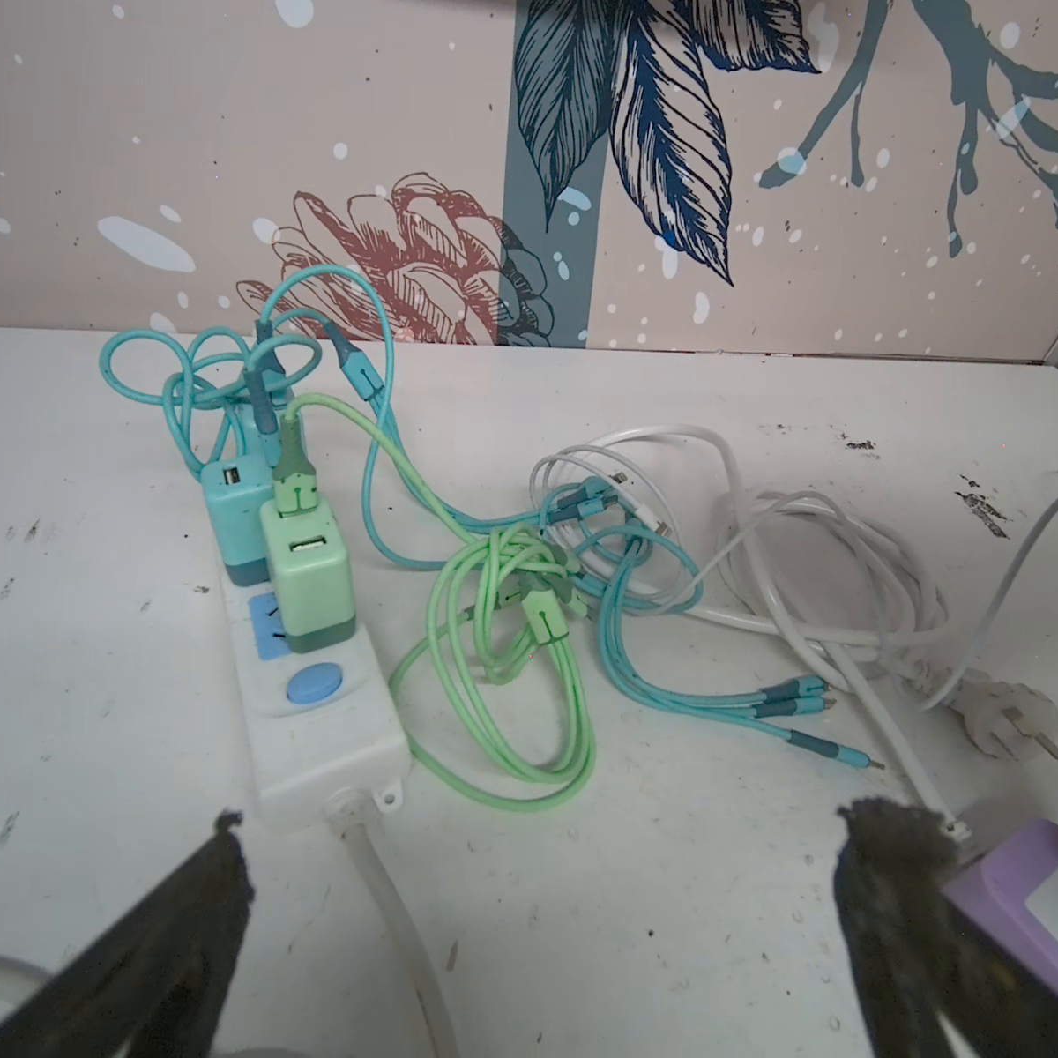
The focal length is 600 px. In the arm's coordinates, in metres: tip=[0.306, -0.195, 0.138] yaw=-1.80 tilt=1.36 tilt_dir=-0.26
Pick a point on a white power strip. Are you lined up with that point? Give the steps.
White power strip: pixel (327, 733)
Where the gripper would land, going straight down: below the picture
Error right in the picture: about -0.059 m
Error up in the picture: about 0.079 m
Picture right, in the arm's axes = (cos(yaw), sin(yaw)) = (cos(-1.80), sin(-1.80)) = (-0.227, -0.974)
Picture up, in the arm's axes = (-sin(yaw), cos(yaw)) = (0.974, -0.227)
Move = error right * picture right + error up * picture up = -0.059 * (-0.227, -0.974) + 0.079 * (0.974, -0.227) = (0.090, 0.040) m
Target = tip + move = (0.306, -0.195) + (0.090, 0.040) = (0.396, -0.155) m
Length of the move = sqrt(0.090^2 + 0.040^2) = 0.098 m
Lined up (within 0.02 m)? 0.098 >= 0.02, so no
